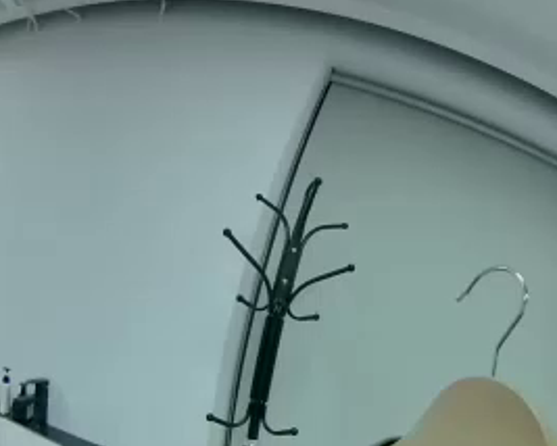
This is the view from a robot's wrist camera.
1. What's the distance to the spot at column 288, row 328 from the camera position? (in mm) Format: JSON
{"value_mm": 1243}
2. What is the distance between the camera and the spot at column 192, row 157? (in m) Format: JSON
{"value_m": 1.389}
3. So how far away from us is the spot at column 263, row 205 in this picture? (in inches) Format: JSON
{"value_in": 49.9}
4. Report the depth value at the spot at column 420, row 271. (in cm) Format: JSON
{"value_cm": 123.6}
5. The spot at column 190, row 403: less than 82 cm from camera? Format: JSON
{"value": false}
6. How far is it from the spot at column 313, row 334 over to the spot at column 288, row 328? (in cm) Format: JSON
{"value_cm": 10.3}
